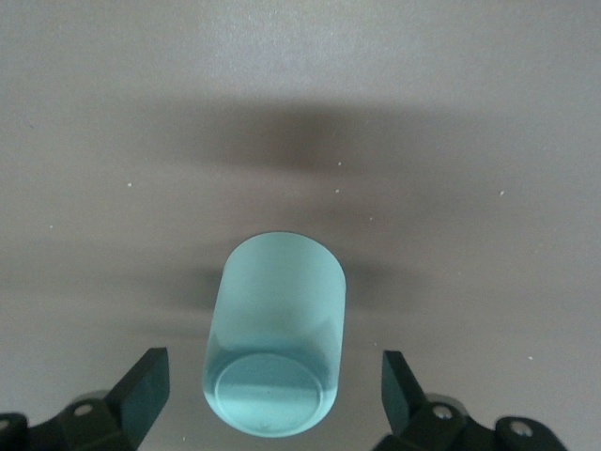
<question>What is the distance between the camera and the surface at x=562, y=238 (inches)? Round it.</question>
<answer>8</answer>
<question>Quick one: depth of the surface at x=68, y=221 (inches)? Round it.</question>
<answer>8</answer>
<question>How far is the surface at x=392, y=245 from the cup seen at x=277, y=329 (inches)? Round it.</question>
<answer>4</answer>
